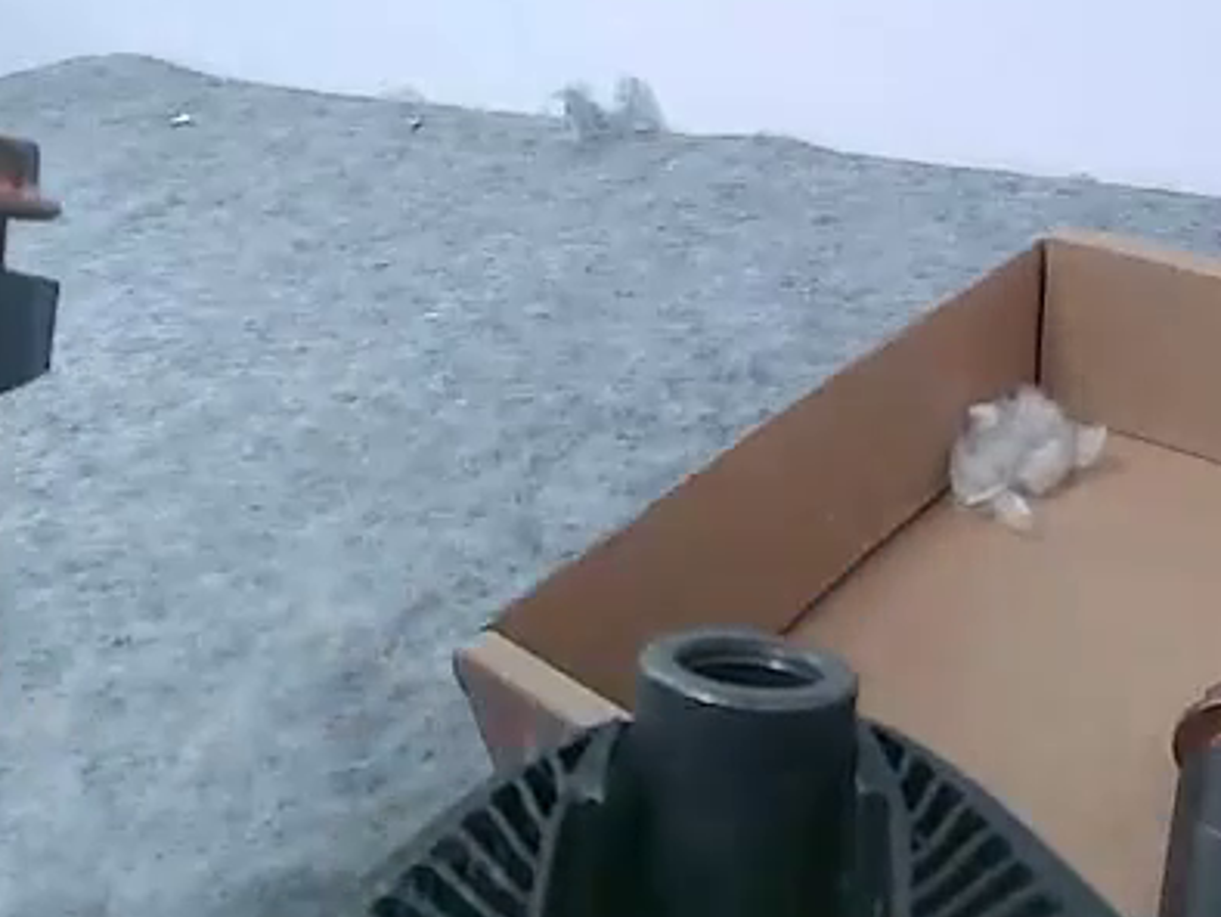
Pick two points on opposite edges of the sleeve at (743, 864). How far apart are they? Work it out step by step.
Actual span ≈ 2.1 cm
Opposite edges: (614, 856), (849, 871)
Apparent span = √((849 - 614)² + (871 - 856)²) = 235 px
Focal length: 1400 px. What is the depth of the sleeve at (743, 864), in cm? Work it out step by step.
Depth = focal length · actual span / apparent span = 1400 · 2.1 / 235 = 12.5 cm
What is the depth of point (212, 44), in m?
0.603
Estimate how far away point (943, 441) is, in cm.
29.2
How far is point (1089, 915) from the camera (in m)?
0.098
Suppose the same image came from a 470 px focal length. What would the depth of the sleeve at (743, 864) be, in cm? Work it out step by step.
Depth = focal length · actual span / apparent span = 470 · 2.1 / 235 = 4.2 cm
